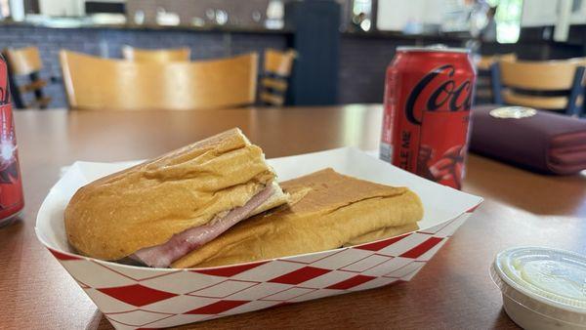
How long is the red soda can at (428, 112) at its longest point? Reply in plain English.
The actual length of the red soda can at (428, 112) is close to 11.4 cm.

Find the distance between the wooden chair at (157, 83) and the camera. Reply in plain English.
The distance from the camera to the wooden chair at (157, 83) is 121.6 cm.

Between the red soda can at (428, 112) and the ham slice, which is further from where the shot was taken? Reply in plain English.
Looking at the ham slice and the red soda can at (428, 112), the one further back is the red soda can.

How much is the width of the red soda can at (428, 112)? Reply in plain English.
A gripper closing on the red soda can at (428, 112) needs an opening of about 7.3 cm.

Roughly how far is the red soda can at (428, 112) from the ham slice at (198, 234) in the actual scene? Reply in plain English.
Going straight from the red soda can at (428, 112) to the ham slice at (198, 234) covers 25.4 cm.

